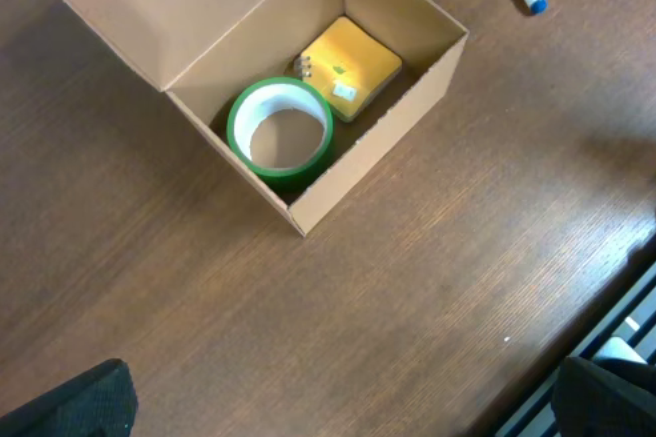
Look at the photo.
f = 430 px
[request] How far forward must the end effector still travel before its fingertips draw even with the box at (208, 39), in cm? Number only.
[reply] 28.5
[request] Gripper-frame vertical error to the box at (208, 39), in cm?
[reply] 5.7 up
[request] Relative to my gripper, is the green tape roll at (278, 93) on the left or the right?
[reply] left
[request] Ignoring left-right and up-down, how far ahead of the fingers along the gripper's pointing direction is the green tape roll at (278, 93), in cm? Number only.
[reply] 32.7
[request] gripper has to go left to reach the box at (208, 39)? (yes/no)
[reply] Yes
